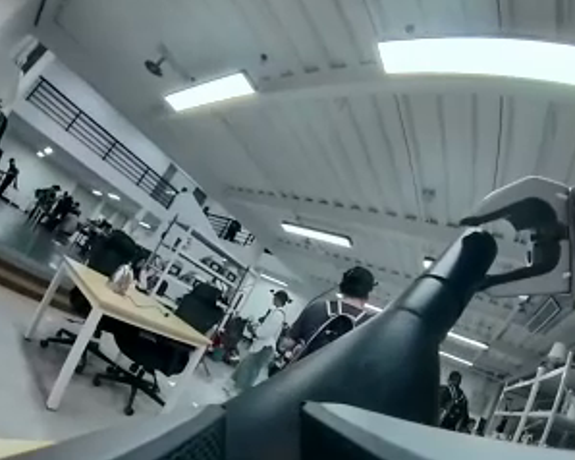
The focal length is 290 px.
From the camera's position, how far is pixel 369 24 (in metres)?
1.60

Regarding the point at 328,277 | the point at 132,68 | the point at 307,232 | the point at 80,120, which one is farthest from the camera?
the point at 80,120

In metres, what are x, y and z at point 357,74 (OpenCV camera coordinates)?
(0.486, -1.058, 1.882)

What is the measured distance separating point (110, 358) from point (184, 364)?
35.36 inches

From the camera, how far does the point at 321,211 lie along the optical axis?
395.5 cm

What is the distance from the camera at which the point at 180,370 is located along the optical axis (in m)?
1.98

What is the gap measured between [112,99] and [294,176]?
8.666 feet

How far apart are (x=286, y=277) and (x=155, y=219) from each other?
2.79 metres

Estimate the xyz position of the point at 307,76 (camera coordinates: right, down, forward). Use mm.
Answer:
(167, -1178, 2139)

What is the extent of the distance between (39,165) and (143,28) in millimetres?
5779

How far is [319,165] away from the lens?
3239 millimetres

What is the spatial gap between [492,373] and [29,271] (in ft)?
23.73

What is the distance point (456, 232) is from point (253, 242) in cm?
296.5

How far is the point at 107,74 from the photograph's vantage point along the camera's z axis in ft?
10.44

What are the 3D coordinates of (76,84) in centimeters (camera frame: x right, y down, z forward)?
(-479.3, -354.7, 550.3)

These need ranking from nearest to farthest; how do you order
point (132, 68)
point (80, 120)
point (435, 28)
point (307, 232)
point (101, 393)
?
point (435, 28)
point (101, 393)
point (132, 68)
point (307, 232)
point (80, 120)

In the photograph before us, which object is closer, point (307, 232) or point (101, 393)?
point (101, 393)

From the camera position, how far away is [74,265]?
1.72 m

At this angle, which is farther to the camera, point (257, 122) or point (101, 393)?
point (257, 122)

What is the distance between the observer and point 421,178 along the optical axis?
2.61 meters

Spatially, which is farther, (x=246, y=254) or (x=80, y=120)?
(x=80, y=120)

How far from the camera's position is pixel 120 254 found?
2307 mm

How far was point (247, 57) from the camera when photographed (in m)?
2.25
